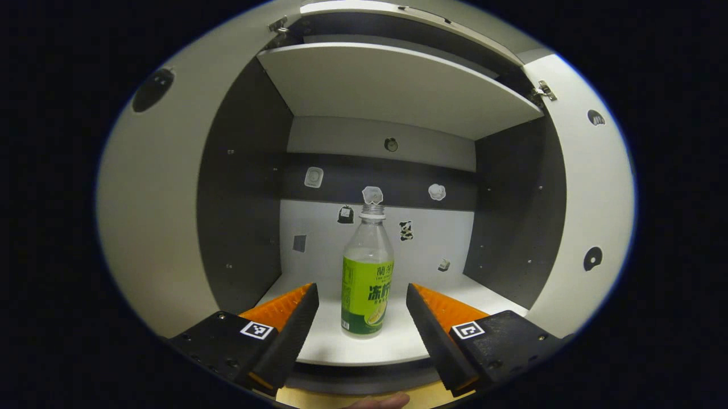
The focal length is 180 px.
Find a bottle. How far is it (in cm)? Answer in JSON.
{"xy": [367, 250], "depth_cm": 19.4}
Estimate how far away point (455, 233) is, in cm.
40.9
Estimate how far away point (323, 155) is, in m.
0.37
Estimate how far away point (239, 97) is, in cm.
13.9
